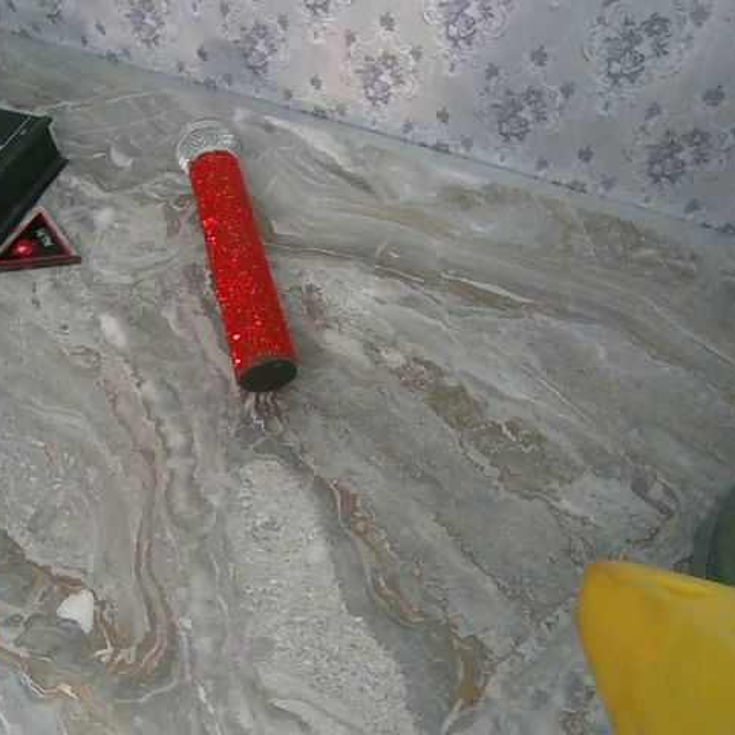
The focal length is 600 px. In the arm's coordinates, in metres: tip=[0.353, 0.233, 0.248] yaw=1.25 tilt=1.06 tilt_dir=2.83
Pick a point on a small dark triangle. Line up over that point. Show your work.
Small dark triangle: at (32, 242)
Going straight down, the gripper lands at: (303, 721)
Offset right in the picture ~ -0.188 m
Offset up in the picture ~ 0.309 m
Picture right, in the arm's axes = (cos(yaw), sin(yaw)) = (cos(1.25), sin(1.25)) = (0.315, 0.949)
Picture up, in the arm's axes = (-sin(yaw), cos(yaw)) = (-0.949, 0.315)
Move = offset right * picture right + offset up * picture up = -0.188 * (0.315, 0.949) + 0.309 * (-0.949, 0.315) = (-0.352, -0.081) m
Goal = tip + move = (0.353, 0.233) + (-0.352, -0.081) = (0.001, 0.152) m
Distance to move = sqrt((-0.352)**2 + (-0.081)**2) = 0.361 m
Lined up before moving (within 0.02 m)? 0.361 >= 0.02, so no
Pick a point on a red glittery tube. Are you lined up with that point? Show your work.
Red glittery tube: at (239, 261)
Going straight down, the gripper lands at: (303, 721)
Offset right in the picture ~ -0.031 m
Offset up in the picture ~ 0.254 m
Picture right, in the arm's axes = (cos(yaw), sin(yaw)) = (cos(1.25), sin(1.25)) = (0.315, 0.949)
Picture up, in the arm's axes = (-sin(yaw), cos(yaw)) = (-0.949, 0.315)
Move = offset right * picture right + offset up * picture up = -0.031 * (0.315, 0.949) + 0.254 * (-0.949, 0.315) = (-0.251, 0.051) m
Goal = tip + move = (0.353, 0.233) + (-0.251, 0.051) = (0.102, 0.284) m
Distance to move = sqrt((-0.251)**2 + 0.051**2) = 0.256 m
Lined up (within 0.02 m)? 0.256 >= 0.02, so no
